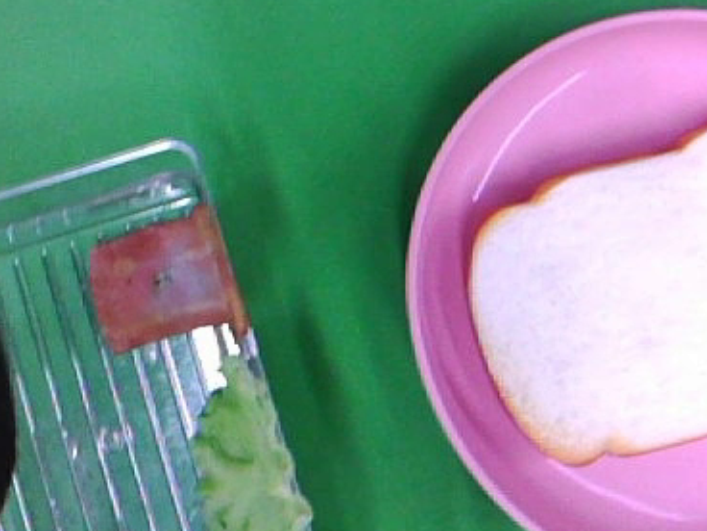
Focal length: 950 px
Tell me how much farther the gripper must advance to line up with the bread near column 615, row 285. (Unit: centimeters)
19.5 centimeters.
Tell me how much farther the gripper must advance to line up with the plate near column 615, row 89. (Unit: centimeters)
24.7 centimeters.
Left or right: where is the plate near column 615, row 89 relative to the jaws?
Right.
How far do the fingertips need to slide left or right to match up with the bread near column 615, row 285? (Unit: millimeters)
Right: 90 millimeters.
